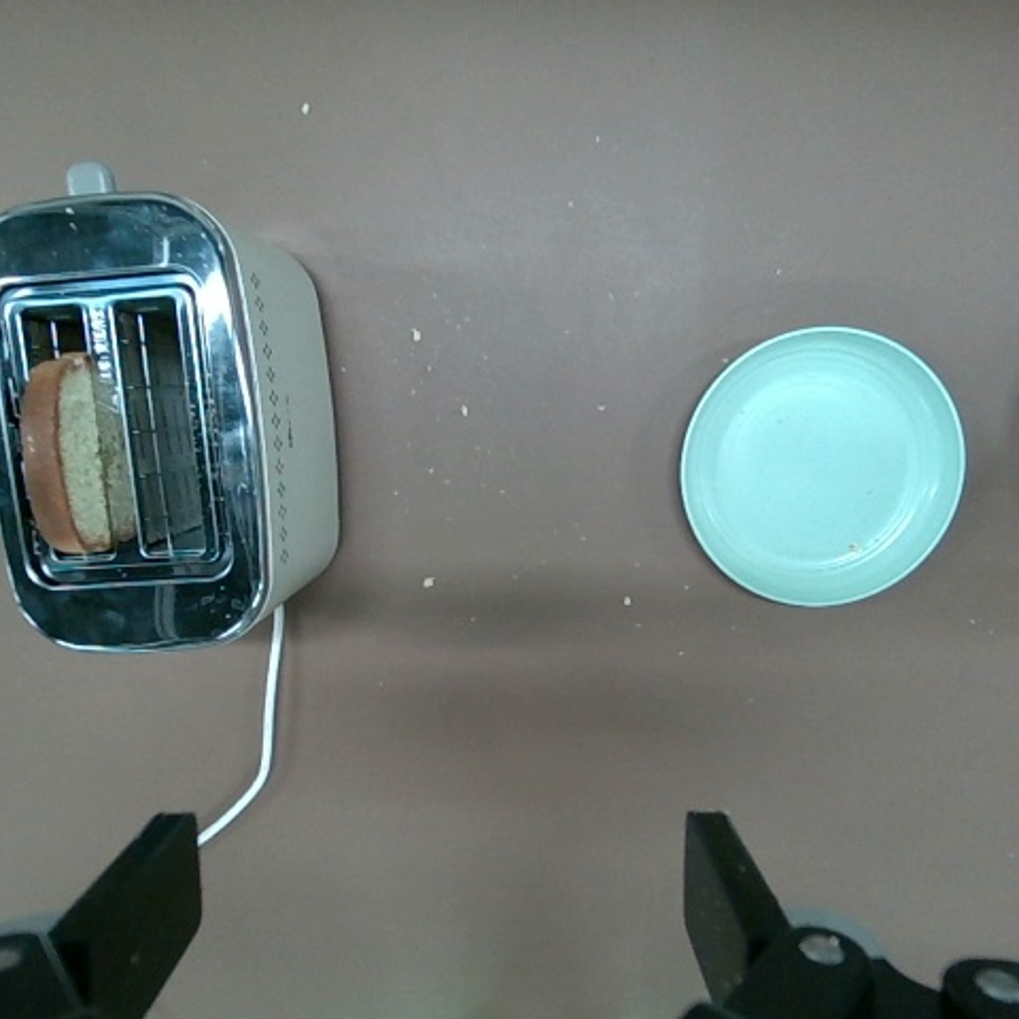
1. For the pale green plate at (824, 465) to be deleted by the crop, which half of the frame should be trimmed off, left or right?
Right.
2. If the two vertical halves of the frame changed places, would the toaster be found to the left of the centre line?
No.
